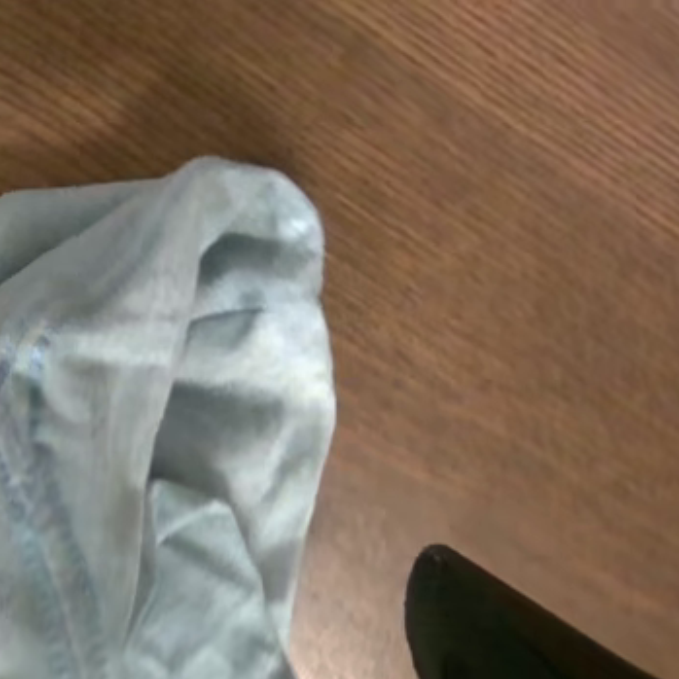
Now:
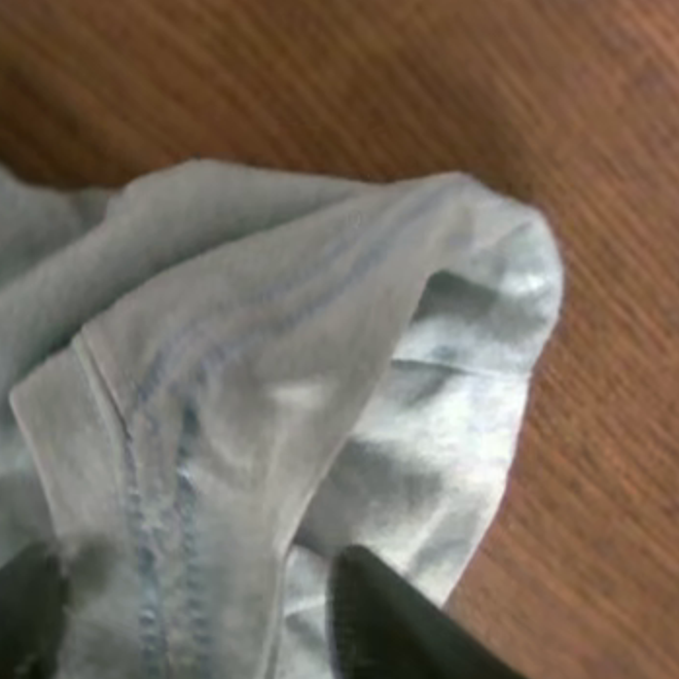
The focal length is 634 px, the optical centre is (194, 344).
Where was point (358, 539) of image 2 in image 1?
[216, 465]
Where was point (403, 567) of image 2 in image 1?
[267, 482]
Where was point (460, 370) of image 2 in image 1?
[261, 309]
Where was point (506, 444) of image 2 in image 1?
[321, 360]
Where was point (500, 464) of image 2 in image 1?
[322, 377]
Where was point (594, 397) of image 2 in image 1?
[393, 307]
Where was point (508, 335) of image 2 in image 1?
[287, 272]
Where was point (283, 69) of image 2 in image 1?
[66, 102]
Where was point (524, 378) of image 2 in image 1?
[313, 303]
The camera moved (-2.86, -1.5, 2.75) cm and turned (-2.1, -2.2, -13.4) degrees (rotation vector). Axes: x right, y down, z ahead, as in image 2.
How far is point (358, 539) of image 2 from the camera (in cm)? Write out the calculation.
Match in image 1: (216, 465)
Lens distortion: small
With the camera's turn undone = (216, 465) rotated by (2.1, 2.2, 13.4) degrees = (214, 446)
Disparity in x = 214 - 358 = -144 px
Pixels from centre = 214 - 194 = 20 px
Depth = (focal length * move right - pixels from centre * move ahead) / disparity = (634 * (-2.86) - 20 * 2.75) / (-144) = (-1813.24 - 55) / (-144) = -1868.24 / (-144) = 13.0 cm
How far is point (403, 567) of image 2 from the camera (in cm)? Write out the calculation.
Match in image 1: (267, 482)
Lens distortion: small
With the camera's turn undone = (267, 482) rotated by (2.1, 2.2, 13.4) degrees = (260, 474)
Disparity in x = 260 - 403 = -143 px
Pixels from centre = 260 - 194 = 66 px
Depth = (focal length * move right - pixels from centre * move ahead) / disparity = (634 * (-2.86) - 66 * 2.75) / (-143) = (-1813.24 - 181.5) / (-143) = -1994.74 / (-143) = 13.9 cm
